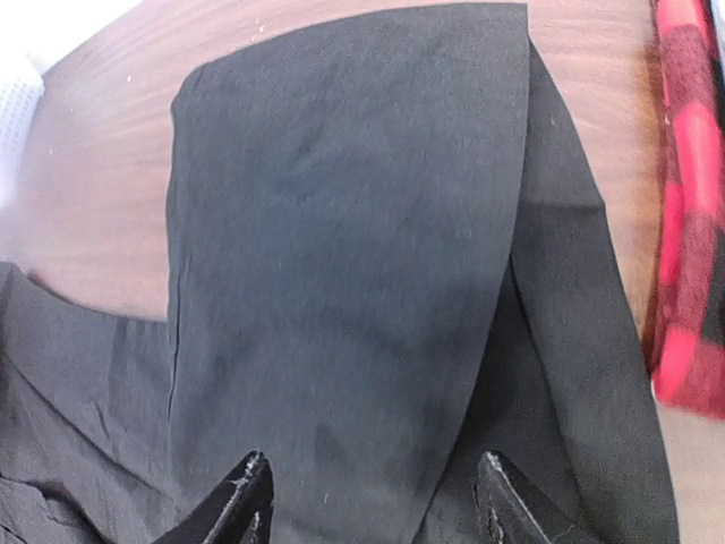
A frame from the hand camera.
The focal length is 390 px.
Prompt: Calculate the distance from the spot at pixel x=292, y=272 to the folded sleeve at x=374, y=493. Roughly is fine.
Response: 0.09 m

Prompt: Please report the distance between the lens and the folded sleeve at x=374, y=493. Roughly is fine.
Response: 0.12 m

Prompt: What is the depth value of the spot at pixel x=292, y=272? Roughly is fine.
Response: 0.15 m

Prompt: How far back from the lens is the spot at pixel x=199, y=405? Roughly is fine.
Response: 0.15 m

Prompt: Camera-wise, the spot at pixel x=398, y=441 or the spot at pixel x=128, y=51, which is closer?
Response: the spot at pixel x=398, y=441

Prompt: Roughly how far is the spot at pixel x=128, y=51 from the spot at pixel x=370, y=410 in the actual scene? Roughly is fine.
Response: 0.37 m

